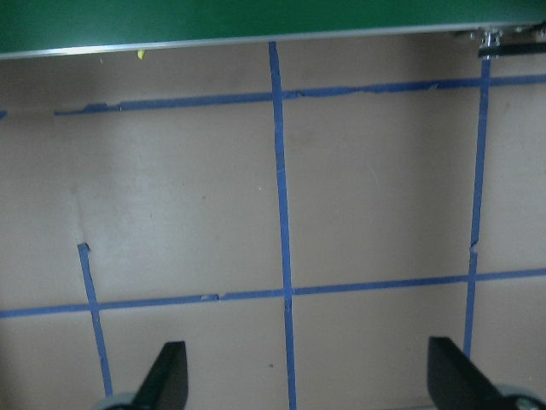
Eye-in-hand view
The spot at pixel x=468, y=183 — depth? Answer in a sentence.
I'd say 48.2cm.

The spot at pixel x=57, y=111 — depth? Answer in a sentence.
I'd say 44.1cm.

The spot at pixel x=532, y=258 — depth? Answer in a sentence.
I'd say 51.0cm.

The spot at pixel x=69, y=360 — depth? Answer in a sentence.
I'd say 51.8cm.

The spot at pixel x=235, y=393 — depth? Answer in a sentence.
I'd say 54.0cm.

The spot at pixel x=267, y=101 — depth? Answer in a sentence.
I'd say 44.8cm.

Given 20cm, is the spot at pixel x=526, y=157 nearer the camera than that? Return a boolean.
False

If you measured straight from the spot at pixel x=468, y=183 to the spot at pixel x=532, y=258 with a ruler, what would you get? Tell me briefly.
Roughly 13.9cm.

